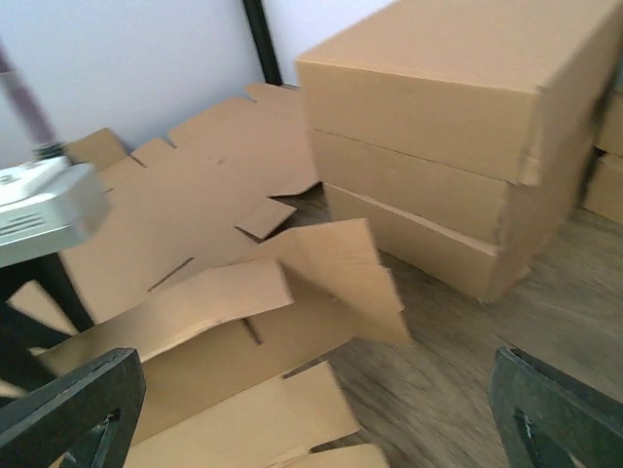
- The box seen at (479, 87) is staying where it is; to get the cardboard seen at (604, 197) there, must it go farther from the camera or closer to it?
= closer
- To put the box seen at (479, 87) where the cardboard seen at (604, 197) is, should it go right or left in the photo?
= right
- Say whether the cardboard seen at (604, 197) appears up or down from the box seen at (479, 87) in the image.
= down
